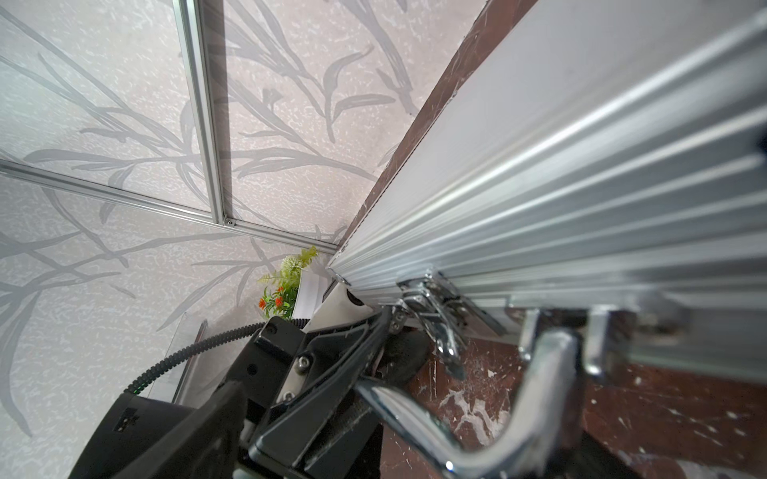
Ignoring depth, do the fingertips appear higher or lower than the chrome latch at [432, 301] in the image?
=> Lower.
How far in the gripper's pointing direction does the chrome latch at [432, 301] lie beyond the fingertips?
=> 0.7 inches.
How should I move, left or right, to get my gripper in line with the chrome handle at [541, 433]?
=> Right.
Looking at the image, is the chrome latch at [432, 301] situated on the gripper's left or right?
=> Right.
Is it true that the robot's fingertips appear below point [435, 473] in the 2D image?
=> No.
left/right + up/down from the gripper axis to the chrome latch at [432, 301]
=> Right 0.8 inches, then up 1.0 inches.
